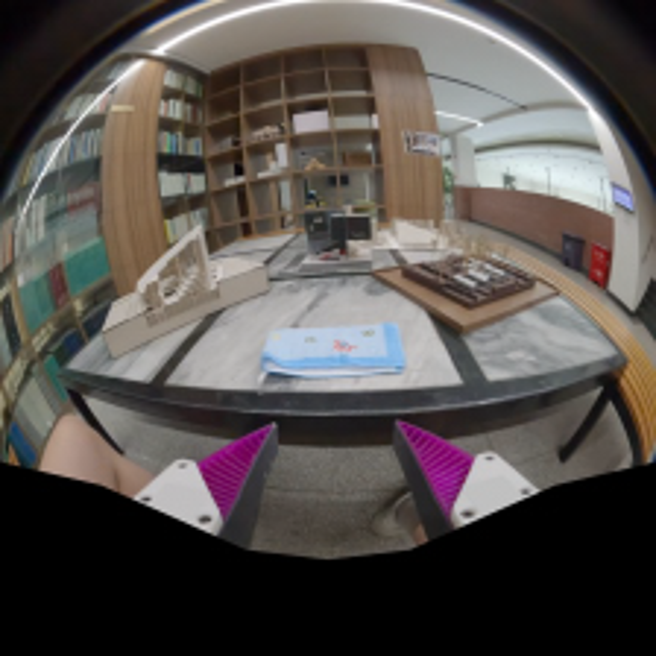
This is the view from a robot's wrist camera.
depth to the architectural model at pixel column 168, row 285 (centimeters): 69
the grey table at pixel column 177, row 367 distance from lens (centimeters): 47
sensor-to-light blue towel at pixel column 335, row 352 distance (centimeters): 45
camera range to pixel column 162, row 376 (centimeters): 44
